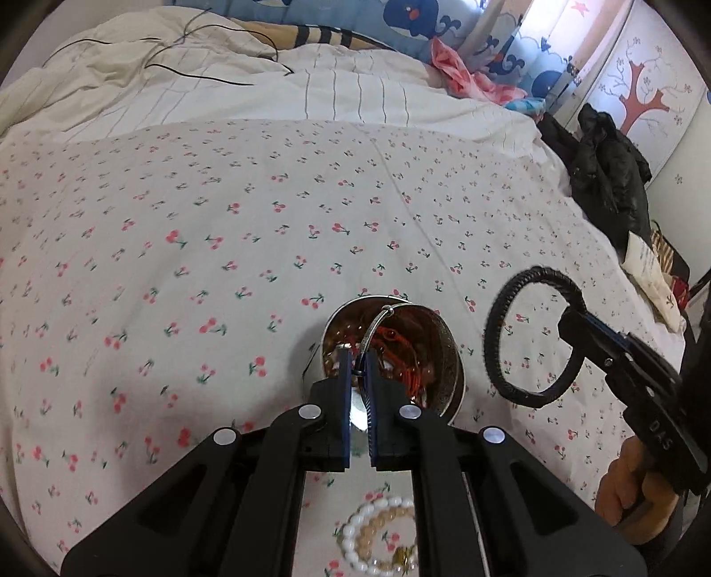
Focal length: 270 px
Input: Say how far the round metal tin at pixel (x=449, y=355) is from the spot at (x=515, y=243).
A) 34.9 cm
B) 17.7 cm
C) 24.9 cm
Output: C) 24.9 cm
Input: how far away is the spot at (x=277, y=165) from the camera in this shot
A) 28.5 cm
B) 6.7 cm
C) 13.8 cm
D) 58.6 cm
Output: A) 28.5 cm
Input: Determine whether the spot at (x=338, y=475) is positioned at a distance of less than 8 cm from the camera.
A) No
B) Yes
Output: A) No
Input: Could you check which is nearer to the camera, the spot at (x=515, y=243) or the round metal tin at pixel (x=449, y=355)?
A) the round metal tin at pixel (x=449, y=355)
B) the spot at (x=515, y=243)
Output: A) the round metal tin at pixel (x=449, y=355)
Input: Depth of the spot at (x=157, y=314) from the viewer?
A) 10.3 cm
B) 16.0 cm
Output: B) 16.0 cm
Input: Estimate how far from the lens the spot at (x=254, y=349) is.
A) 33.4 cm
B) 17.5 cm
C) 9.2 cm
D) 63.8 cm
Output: B) 17.5 cm
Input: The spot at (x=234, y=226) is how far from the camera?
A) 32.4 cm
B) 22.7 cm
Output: B) 22.7 cm
